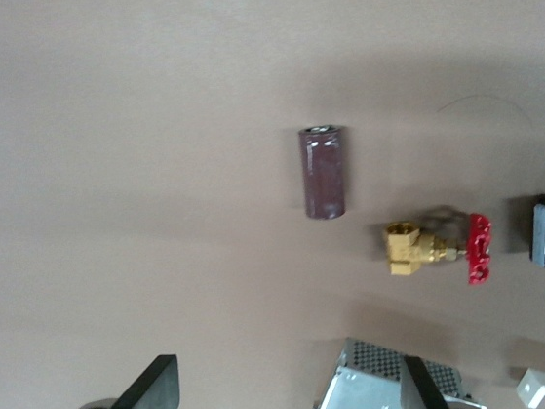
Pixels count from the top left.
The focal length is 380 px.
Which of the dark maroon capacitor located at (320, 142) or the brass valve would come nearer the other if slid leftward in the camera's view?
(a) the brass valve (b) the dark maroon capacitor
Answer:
a
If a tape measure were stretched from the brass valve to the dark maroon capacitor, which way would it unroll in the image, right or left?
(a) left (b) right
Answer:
a
